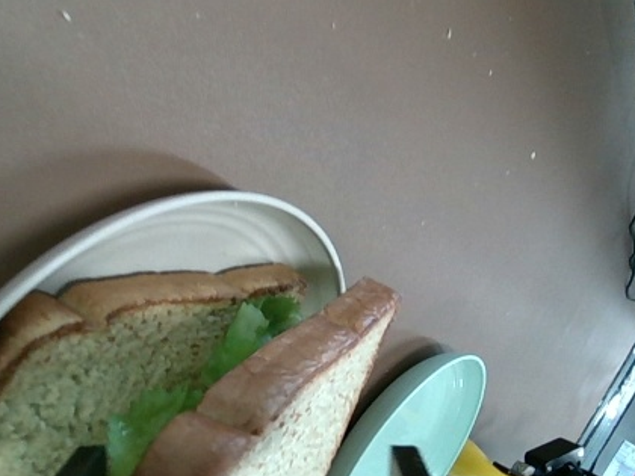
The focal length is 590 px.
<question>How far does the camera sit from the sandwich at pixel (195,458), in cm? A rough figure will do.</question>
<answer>~14 centimeters.</answer>
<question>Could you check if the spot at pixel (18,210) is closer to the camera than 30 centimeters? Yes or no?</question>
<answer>Yes.</answer>
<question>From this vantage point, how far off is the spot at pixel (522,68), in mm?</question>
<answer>~379 millimeters.</answer>
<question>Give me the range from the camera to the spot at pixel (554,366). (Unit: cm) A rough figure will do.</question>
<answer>~82 centimeters.</answer>
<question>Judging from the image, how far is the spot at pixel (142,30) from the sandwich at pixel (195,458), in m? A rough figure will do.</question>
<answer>~0.13 meters.</answer>
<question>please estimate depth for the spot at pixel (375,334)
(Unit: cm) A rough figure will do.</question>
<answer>~21 centimeters.</answer>
